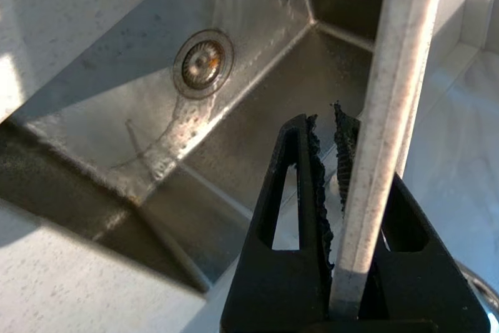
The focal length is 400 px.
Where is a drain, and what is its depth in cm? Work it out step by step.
Position in the image: (204, 58)
Edges: (181, 93), (225, 35)
Size in the image = √((225 − 181)² + (93 − 35)²) = 73 px
True size ≈ 11.6 cm
Depth = focal length × true size / size in the image = 400 × 11.6 / 73 = 63.6 cm
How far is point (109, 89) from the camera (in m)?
0.535
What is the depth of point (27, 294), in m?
0.322
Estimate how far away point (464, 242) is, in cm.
62.3
